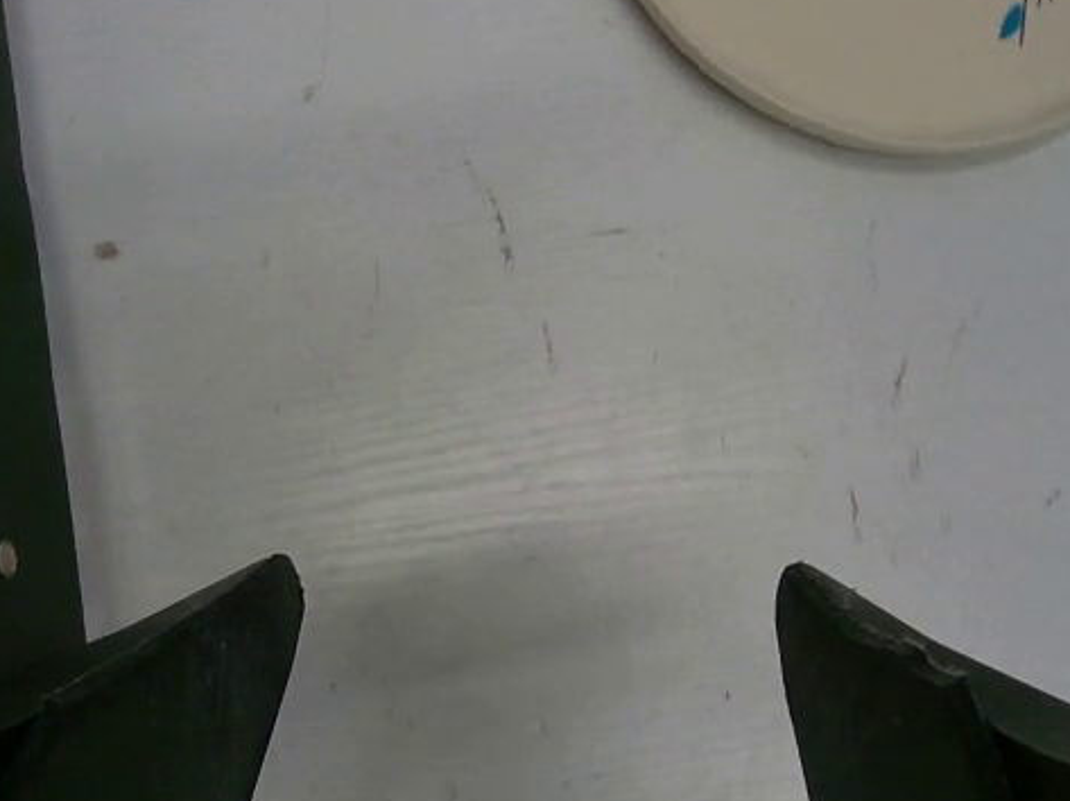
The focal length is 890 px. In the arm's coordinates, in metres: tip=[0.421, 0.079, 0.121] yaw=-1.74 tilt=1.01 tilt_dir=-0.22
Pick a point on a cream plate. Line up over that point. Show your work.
Cream plate: pixel (896, 41)
Where the gripper would land: (526, 587)
Error right in the picture: about 0.114 m
Error up in the picture: about 0.170 m
Picture right, in the arm's axes = (cos(yaw), sin(yaw)) = (cos(-1.74), sin(-1.74)) = (-0.168, -0.986)
Picture up, in the arm's axes = (-sin(yaw), cos(yaw)) = (0.986, -0.168)
Move = error right * picture right + error up * picture up = 0.114 * (-0.168, -0.986) + 0.170 * (0.986, -0.168) = (0.148, -0.141) m
Goal = tip + move = (0.421, 0.079) + (0.148, -0.141) = (0.569, -0.062) m
Distance to move = sqrt(0.148^2 + (-0.141)^2) = 0.204 m
Lined up before moving (within 0.02 m)? 0.204 >= 0.02, so no
